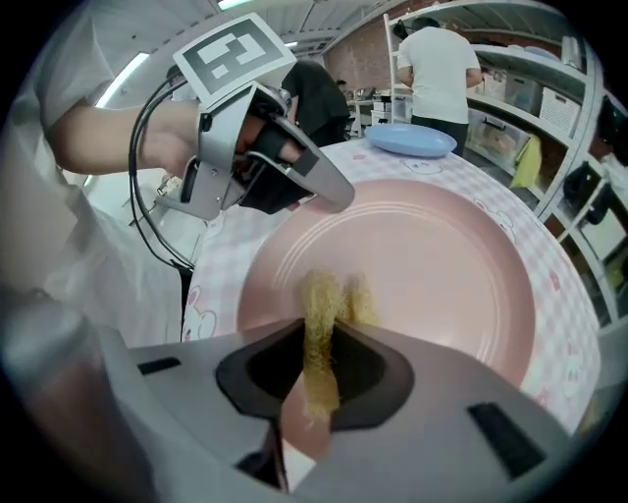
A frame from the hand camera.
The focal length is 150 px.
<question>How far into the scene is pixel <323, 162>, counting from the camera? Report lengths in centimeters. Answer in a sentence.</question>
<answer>The camera sees pixel <323, 162> at a depth of 10.6 centimeters.</answer>
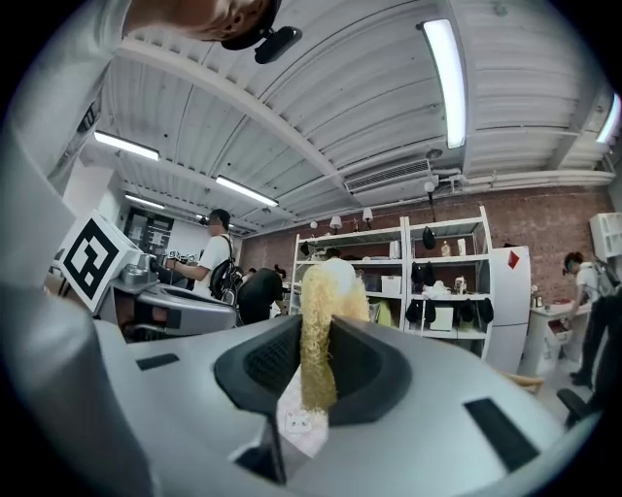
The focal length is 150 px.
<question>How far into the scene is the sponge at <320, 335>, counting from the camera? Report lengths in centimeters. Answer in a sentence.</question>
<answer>The camera sees the sponge at <320, 335> at a depth of 9.6 centimeters.</answer>
